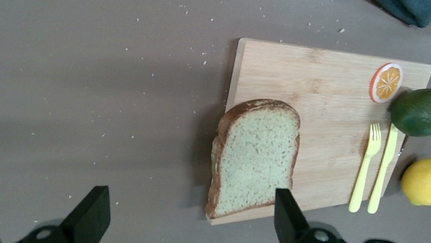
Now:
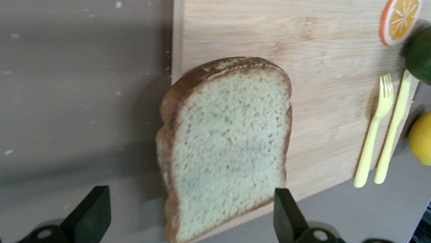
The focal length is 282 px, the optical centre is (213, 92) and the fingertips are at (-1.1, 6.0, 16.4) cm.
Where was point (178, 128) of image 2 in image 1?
[228, 136]
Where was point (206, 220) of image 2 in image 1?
[235, 203]
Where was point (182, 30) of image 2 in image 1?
[237, 80]
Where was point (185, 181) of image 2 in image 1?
[226, 171]
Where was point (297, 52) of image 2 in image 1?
[306, 100]
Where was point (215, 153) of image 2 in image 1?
[247, 157]
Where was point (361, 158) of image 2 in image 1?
[355, 187]
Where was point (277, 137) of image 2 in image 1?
[288, 155]
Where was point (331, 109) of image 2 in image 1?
[330, 143]
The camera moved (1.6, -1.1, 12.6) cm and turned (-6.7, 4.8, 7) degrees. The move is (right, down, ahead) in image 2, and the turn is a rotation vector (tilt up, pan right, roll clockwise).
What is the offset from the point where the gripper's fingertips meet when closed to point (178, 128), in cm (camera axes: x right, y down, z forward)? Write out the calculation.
In image 1: (228, 136)
Lens distortion: small
Without the rotation = (228, 136) rotated by (6.7, -4.8, -7) degrees = (208, 102)
Parallax in x = 208 - 178 = 30 px
Pixels from centre = 208 - 213 = -5 px
Depth = (focal length × move right - pixels from centre × move ahead) / parallax = (282 × 1.6 - (-5) × 12.6) / 30 = (451.2 - (-63)) / 30 = 514.2 / 30 = 17.1 cm
Right of the camera = (x - centre x) × depth / focal length = (178 - 213) × 17.1 / 282 = -2.1 cm
Down from the camera = (y - centre y) × depth / focal length = (128 - 92) × 17.1 / 282 = 2.2 cm
From the fingertips = (right, down, depth) - fingertips = (-2.1, 2.2, 17.1) - (-1.1, 6.0, 16.4) = (-1.0, -3.8, 0.7) cm
Is that point where the fingertips would close? no
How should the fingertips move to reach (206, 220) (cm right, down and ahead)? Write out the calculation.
In image 1: (235, 203)
Lens distortion: small
Without the rotation = (235, 203) rotated by (6.7, -4.8, -7) degrees = (222, 164)
Parallax in y = 164 - 220 = -56 px
Pixels from centre = 164 - 92 = 72 px
Depth = (focal length × move down - pixels from centre × move ahead) / parallax = (282 × (-1.1) - 72 × 12.6) / (-56) = (-310.2 - 907.2) / (-56) = -1217.4 / (-56) = 21.7 cm
Right of the camera = (x - centre x) × depth / focal length = (206 - 213) × 21.7 / 282 = -0.5 cm
Down from the camera = (y - centre y) × depth / focal length = (220 - 92) × 21.7 / 282 = 9.8 cm
From the fingertips = (right, down, depth) - fingertips = (-0.5, 9.8, 21.7) - (-1.1, 6.0, 16.4) = (0.6, 3.8, 5.3) cm
Is that point where the fingertips would close? no
